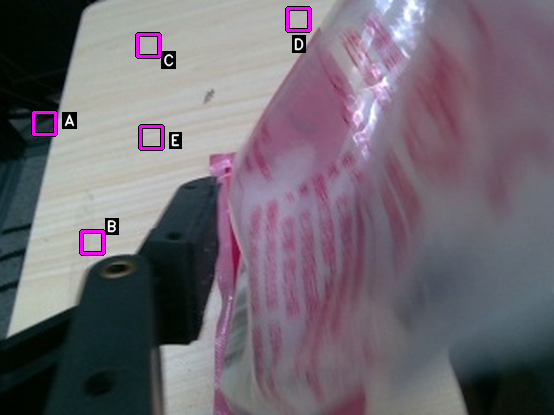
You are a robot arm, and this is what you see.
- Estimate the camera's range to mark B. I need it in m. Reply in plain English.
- I'd say 0.190 m.
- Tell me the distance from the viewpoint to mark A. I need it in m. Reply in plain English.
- Mark A sits about 1.292 m away.
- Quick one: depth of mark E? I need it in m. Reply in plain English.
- Mark E sits about 0.237 m away.
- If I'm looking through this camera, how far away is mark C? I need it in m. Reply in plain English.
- 0.311 m or so.
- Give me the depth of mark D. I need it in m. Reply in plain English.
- Approximately 0.309 m.
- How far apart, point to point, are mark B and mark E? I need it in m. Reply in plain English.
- Best guess: 0.080 m.
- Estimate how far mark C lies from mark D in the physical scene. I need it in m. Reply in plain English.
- About 0.128 m.
